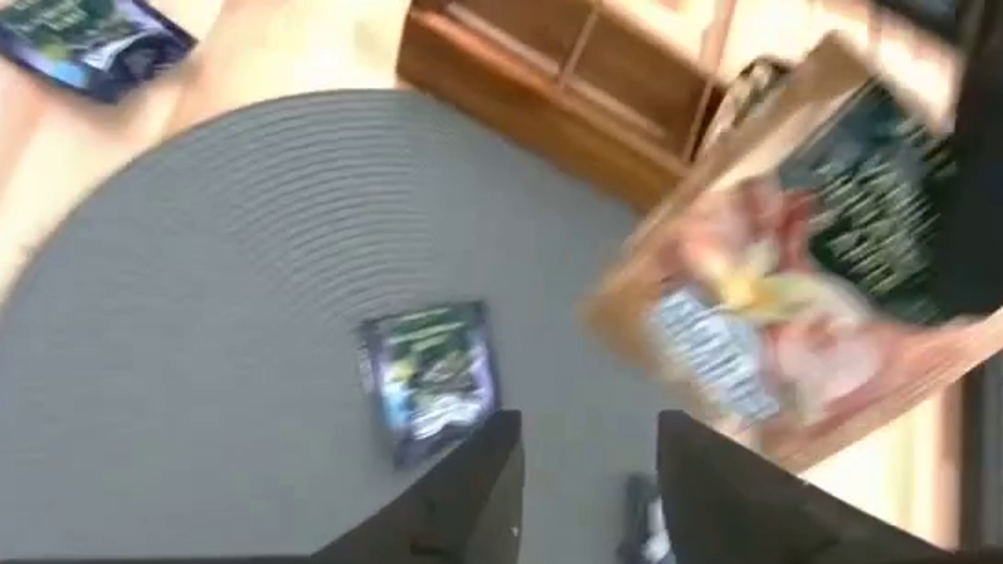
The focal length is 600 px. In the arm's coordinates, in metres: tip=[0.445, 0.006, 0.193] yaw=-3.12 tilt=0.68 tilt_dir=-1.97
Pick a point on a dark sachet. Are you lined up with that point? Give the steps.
Dark sachet: at (100, 45)
Spot straight below the gripper: (433, 466)
Offset right in the picture ≈ -0.166 m
Offset up in the picture ≈ 0.189 m
Picture right, in the arm's axes = (cos(yaw), sin(yaw)) = (cos(-3.12), sin(-3.12)) = (-1.000, -0.022)
Picture up, in the arm's axes = (-sin(yaw), cos(yaw)) = (0.022, -1.000)
Move = offset right × picture right + offset up × picture up = -0.166 × (-1.000, -0.022) + 0.189 × (0.022, -1.000) = (0.170, -0.185) m
Goal = tip + move = (0.445, 0.006) + (0.170, -0.185) = (0.615, -0.179) m
Length of the move = √(0.170² + (-0.185)²) = 0.251 m
Lined up (within 0.02 m)? 0.251 ≥ 0.02, so no
